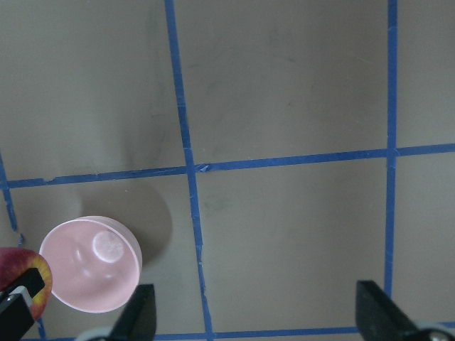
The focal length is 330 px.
quick check: the bowl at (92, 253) left or right of the tool tip
left
How far left or right of the fingertips is the apple? I need it in millimeters. Positive means right.
-202
gripper pushed 300 mm where it points... still short of the apple? Write 1 for yes and 0 for no.
0
Teleop check — nudging the hand 100 mm forward, would it still be short of the bowl? Write 1 for yes and 0 for no.
1
